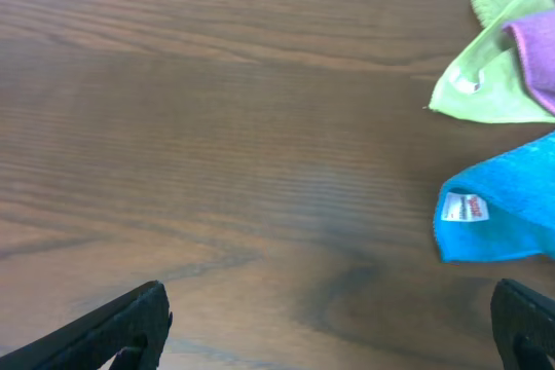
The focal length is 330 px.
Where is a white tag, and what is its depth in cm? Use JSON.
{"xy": [466, 207], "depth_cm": 23.4}
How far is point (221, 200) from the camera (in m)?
0.247
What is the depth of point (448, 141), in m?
0.279
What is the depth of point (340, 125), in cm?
28.2
